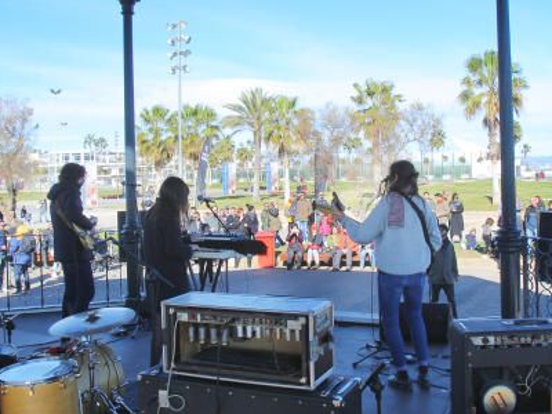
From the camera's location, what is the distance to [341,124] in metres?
43.5

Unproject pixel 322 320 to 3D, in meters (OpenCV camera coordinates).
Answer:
(0.24, 0.58, 3.42)

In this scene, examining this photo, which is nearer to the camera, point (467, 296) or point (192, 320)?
point (192, 320)

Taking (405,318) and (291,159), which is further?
(291,159)

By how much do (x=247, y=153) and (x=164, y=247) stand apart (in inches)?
2033

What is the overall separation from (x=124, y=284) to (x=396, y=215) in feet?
24.5

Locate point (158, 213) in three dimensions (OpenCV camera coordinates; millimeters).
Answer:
(-961, 47, 5453)

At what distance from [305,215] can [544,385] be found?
2044cm

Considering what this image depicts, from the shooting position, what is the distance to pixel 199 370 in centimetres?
356

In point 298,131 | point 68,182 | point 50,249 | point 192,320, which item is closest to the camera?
point 192,320

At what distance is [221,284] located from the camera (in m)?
10.6

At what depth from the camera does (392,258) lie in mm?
5165

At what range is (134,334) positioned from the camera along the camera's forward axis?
743 cm

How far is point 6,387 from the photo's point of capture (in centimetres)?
407

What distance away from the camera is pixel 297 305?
3484 mm

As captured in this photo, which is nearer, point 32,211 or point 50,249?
point 50,249

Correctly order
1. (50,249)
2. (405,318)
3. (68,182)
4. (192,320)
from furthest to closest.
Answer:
(50,249)
(68,182)
(405,318)
(192,320)

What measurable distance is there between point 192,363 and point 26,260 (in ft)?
35.6

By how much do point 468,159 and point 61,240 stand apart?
220 ft

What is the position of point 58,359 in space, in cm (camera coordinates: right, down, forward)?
(-138, 97, 431)

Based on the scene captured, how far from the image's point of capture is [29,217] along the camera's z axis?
32957 millimetres

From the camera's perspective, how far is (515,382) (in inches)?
140

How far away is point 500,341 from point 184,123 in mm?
46022
